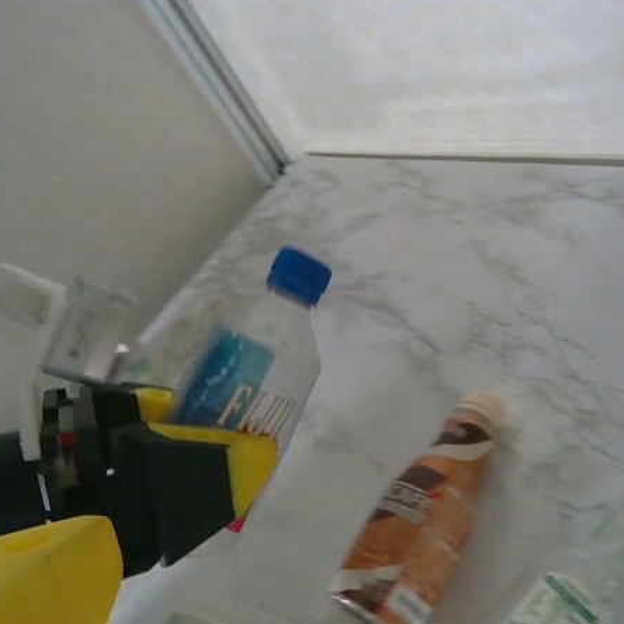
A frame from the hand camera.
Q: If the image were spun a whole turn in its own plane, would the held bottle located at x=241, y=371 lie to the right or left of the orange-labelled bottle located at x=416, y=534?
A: left
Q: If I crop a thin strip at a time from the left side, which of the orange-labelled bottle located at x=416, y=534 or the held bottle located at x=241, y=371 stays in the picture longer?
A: the orange-labelled bottle
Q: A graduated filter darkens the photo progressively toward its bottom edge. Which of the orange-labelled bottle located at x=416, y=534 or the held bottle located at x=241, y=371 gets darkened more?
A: the orange-labelled bottle
